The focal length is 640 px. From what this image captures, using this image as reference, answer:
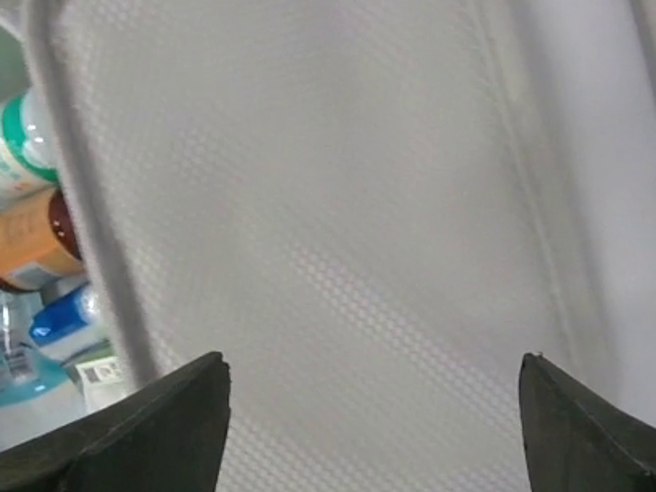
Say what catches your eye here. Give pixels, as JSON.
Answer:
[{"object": "lid", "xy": [352, 194]}]

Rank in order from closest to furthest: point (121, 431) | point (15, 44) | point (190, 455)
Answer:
point (121, 431) → point (190, 455) → point (15, 44)

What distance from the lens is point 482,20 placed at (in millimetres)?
231

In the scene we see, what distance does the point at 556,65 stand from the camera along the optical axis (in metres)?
0.228

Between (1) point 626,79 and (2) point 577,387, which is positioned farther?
(1) point 626,79

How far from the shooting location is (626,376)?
0.766 feet

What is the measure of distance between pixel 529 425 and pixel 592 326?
12.2 cm

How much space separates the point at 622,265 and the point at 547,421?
0.144 metres

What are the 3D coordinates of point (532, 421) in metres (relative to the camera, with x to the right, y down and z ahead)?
(0.042, 0.036, 0.125)

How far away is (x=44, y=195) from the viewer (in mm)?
296

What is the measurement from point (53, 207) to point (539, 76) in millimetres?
213

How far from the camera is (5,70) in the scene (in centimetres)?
28.9

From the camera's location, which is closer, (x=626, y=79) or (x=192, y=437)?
(x=192, y=437)

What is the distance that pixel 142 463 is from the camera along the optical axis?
0.099 meters

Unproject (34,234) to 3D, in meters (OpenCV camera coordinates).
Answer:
(-0.128, -0.004, 0.292)

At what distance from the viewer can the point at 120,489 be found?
3.60 inches

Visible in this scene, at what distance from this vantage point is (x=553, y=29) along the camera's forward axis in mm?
228

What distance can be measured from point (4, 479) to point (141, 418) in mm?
26
